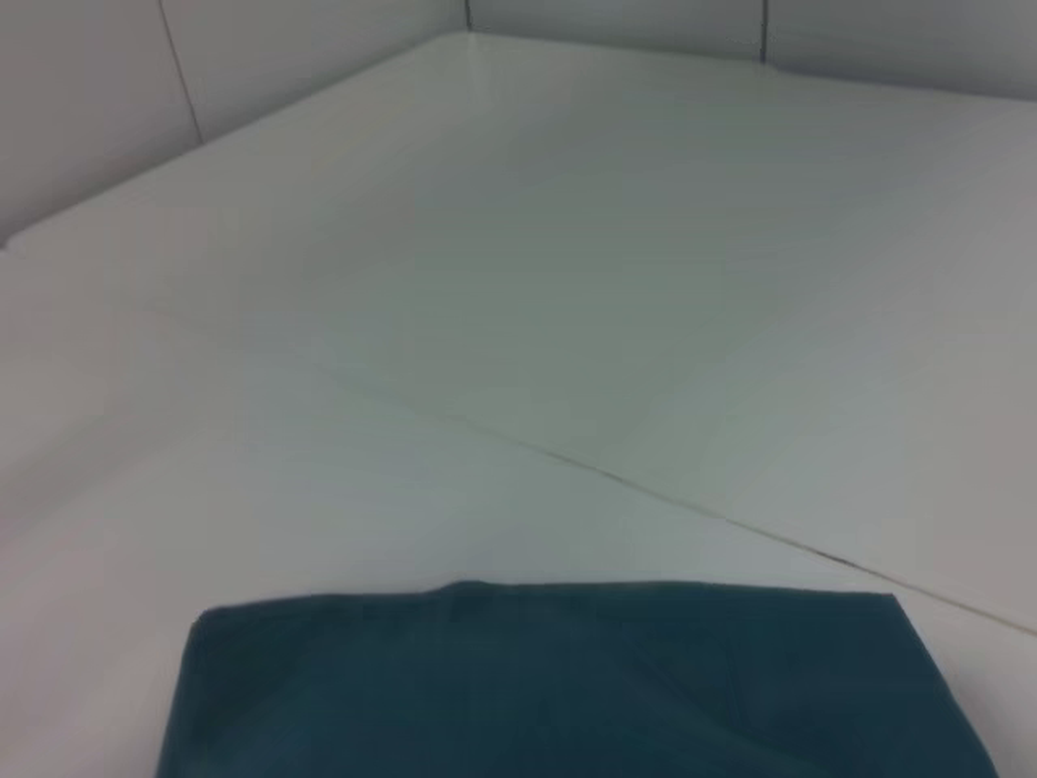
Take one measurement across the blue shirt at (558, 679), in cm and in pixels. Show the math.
True span ≈ 29.0 cm
Endpoints: (179, 679), (943, 679)
Span in the image = 943 - 179 = 764 px
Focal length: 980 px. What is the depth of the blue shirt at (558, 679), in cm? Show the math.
Depth = focal length · true span / span in the image = 980 · 29.0 / 764 = 37.2 cm
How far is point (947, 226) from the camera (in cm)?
66.1
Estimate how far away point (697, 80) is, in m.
0.956
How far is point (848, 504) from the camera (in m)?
0.452
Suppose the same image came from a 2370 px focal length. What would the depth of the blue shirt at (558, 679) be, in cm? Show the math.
Depth = focal length · true span / span in the image = 2370 · 29.0 / 764 = 90.0 cm
